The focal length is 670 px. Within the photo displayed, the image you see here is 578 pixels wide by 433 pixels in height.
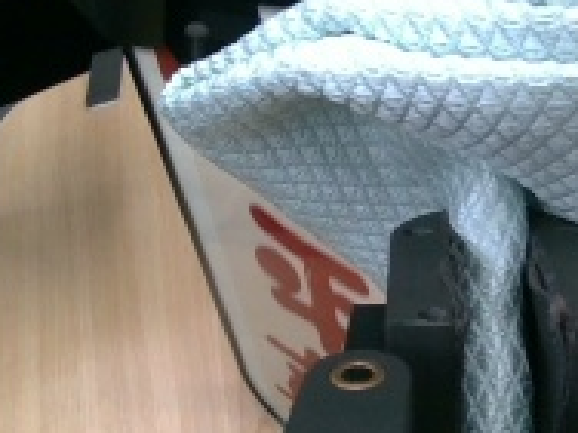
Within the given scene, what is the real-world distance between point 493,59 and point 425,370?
3.8 cm

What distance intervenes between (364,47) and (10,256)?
343 mm

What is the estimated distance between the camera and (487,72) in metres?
0.077

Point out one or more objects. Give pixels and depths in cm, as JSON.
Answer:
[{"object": "pale blue waffle-textured cloth", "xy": [456, 62], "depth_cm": 7.8}]

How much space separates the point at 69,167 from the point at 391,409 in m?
0.373

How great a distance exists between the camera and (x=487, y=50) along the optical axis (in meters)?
0.078

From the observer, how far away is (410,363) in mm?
73

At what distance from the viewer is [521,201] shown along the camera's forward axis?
0.088 meters

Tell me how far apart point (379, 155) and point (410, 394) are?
1.60 inches

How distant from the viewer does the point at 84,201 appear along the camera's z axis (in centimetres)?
39.0

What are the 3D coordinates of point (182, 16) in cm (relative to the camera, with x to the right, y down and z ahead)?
(-2.1, -4.2, 14.7)

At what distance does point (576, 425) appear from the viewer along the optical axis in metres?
0.070

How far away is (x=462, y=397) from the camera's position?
0.261ft

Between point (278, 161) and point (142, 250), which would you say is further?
point (142, 250)

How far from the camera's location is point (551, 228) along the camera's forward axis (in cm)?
8.7

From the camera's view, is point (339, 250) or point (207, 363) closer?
point (339, 250)

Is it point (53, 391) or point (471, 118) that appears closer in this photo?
point (471, 118)

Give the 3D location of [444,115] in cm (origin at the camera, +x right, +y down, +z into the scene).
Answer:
(1.9, -1.3, 8.1)
